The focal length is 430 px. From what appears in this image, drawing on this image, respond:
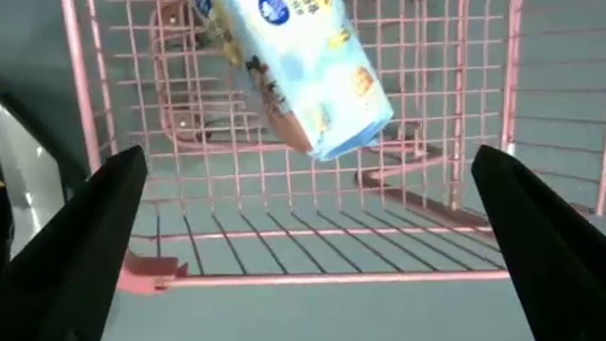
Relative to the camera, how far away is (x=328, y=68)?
30.4 cm

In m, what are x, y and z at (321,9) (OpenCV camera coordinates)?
(0.012, -0.110, 0.292)

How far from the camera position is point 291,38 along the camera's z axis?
0.292 metres

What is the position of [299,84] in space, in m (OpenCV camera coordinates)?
(-0.003, -0.060, 0.298)

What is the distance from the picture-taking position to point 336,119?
0.314m

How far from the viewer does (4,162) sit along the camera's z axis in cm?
70.6

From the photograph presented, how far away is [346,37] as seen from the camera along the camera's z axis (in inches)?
11.93

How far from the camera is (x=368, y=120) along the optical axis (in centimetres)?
31.8

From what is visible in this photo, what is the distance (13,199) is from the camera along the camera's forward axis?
0.727 m

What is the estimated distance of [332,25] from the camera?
29.7 cm

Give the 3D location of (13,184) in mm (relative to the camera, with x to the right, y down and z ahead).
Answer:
(-520, 26, 721)

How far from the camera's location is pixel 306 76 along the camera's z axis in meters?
0.299
